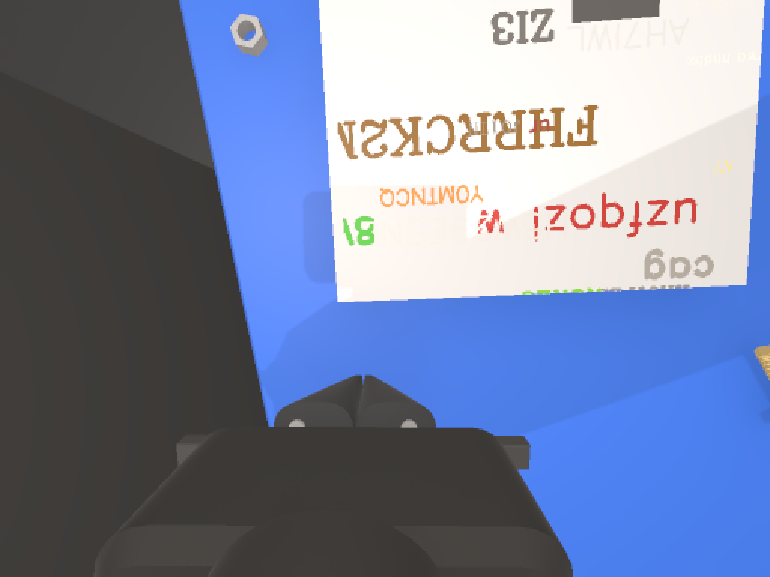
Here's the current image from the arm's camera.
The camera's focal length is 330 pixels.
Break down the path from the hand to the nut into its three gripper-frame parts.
left 54 mm / up 160 mm / forward 18 mm

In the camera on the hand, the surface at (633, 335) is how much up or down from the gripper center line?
up 22 mm

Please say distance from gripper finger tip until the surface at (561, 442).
about 104 mm

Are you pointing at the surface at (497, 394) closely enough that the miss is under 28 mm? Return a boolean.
false

